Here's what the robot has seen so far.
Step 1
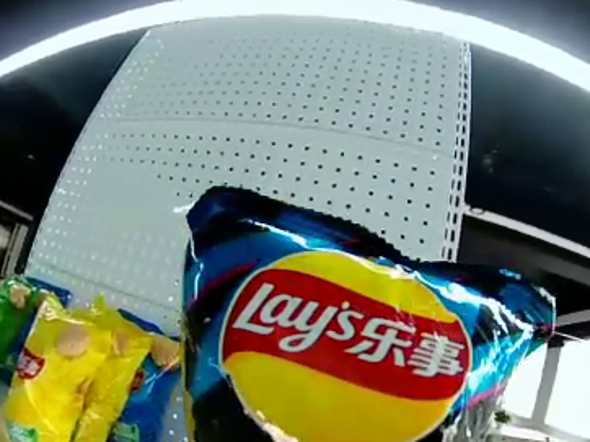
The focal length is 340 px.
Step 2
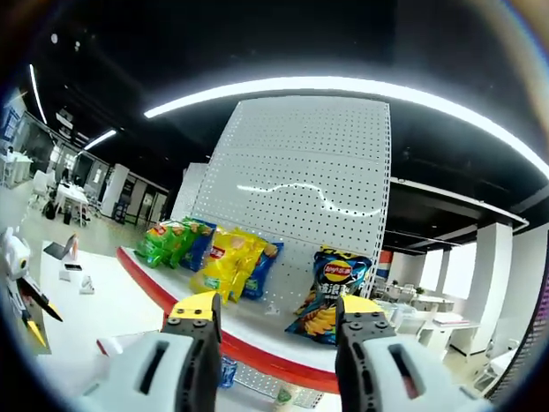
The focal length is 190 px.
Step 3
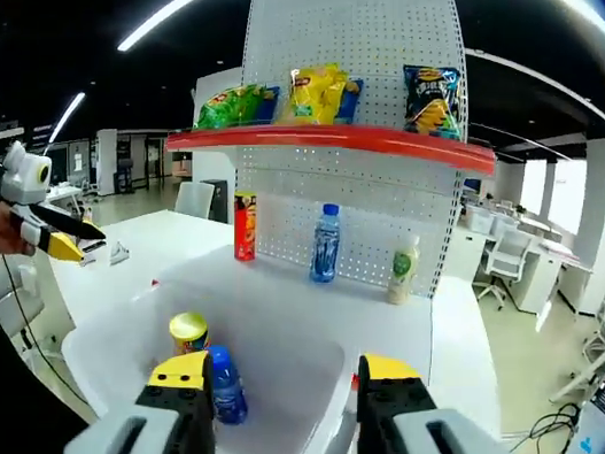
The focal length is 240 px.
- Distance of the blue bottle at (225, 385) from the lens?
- 11.9 in
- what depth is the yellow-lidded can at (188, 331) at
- 13.7 in
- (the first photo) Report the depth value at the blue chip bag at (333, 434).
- 1.9 in
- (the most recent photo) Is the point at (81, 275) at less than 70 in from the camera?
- yes
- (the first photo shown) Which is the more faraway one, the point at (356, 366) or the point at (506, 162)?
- the point at (506, 162)
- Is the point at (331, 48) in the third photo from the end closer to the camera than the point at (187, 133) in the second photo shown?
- yes
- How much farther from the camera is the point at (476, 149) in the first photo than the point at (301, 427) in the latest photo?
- 69.3 in
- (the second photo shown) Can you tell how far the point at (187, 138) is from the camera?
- 118.3 in
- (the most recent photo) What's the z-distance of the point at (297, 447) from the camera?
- 12.0 in
